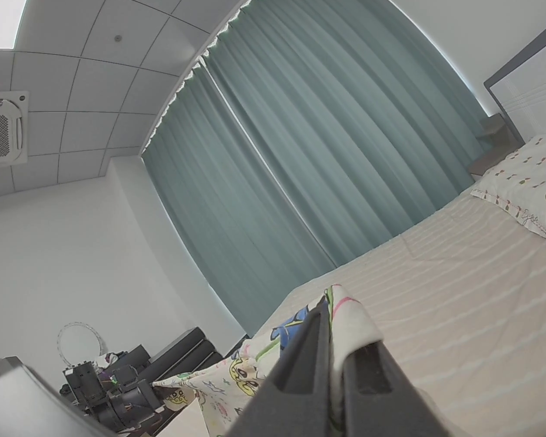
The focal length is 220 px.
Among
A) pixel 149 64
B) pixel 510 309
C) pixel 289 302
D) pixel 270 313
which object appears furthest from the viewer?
pixel 270 313

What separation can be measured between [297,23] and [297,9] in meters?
0.147

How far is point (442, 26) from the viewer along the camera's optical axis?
73.7 cm

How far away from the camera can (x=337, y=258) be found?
1.847 metres

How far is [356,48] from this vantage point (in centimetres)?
129.6

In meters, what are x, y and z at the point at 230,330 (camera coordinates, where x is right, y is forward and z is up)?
(-0.572, 2.759, -1.398)

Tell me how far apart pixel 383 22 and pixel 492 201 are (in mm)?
1482

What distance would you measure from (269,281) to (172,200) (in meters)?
1.609

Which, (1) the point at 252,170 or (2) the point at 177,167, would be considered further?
(2) the point at 177,167

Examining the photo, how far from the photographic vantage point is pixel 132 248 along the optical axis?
282.0 cm

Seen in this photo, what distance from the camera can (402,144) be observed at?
52.65 inches

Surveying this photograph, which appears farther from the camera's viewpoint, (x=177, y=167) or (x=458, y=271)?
(x=177, y=167)

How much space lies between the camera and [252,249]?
2340mm

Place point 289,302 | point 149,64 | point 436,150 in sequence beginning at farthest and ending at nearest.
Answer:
point 149,64, point 289,302, point 436,150

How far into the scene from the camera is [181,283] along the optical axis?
2678 millimetres

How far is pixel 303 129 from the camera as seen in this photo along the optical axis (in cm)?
170.1

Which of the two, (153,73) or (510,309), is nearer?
(510,309)

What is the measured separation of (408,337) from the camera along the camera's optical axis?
1.626ft

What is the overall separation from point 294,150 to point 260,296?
160.5 cm

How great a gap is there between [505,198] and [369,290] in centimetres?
67.5

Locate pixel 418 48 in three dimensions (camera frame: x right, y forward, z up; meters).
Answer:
(0.962, 1.070, 1.185)

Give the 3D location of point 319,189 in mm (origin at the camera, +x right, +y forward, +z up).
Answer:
(369, 1767, 229)

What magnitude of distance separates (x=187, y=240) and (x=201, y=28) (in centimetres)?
239.4
